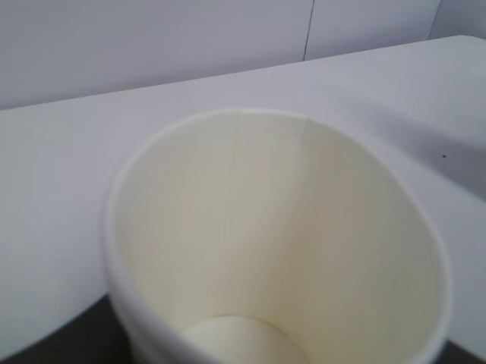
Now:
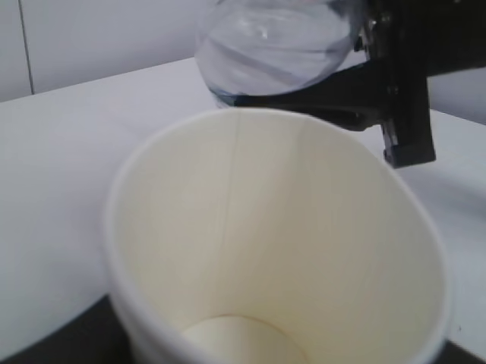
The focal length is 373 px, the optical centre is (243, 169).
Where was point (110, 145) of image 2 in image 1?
[388, 108]
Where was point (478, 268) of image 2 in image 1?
out of view
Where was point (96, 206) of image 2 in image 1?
[399, 154]
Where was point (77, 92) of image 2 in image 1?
[340, 61]
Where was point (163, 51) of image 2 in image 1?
[403, 31]
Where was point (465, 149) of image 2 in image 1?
out of view
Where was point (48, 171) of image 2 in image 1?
[346, 120]
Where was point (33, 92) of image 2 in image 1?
[302, 59]
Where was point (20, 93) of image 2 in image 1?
[295, 59]
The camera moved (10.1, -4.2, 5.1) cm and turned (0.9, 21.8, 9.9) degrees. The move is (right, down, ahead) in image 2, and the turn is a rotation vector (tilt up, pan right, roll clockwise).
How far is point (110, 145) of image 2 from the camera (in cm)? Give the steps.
Same point in image 1: (388, 108)
Lens distortion: small
Corrected for the turn = (388, 108) rotated by (-0.9, -21.8, -9.9) degrees = (229, 107)
Shift in x = 229 - 110 = 119 px
Pixels from centre = 229 - 243 = -14 px
Depth = (focal length · move right - pixels from centre · move ahead) / shift = (373 · 10.1 - (-14) · 5.1) / 119 = (3767.3 - (-71.4)) / 119 = 3838.7 / 119 = 32.3 cm
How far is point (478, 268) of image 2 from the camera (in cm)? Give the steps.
Same point in image 1: out of view, so can't triangulate
Estimated depth ≈ 26.0 cm
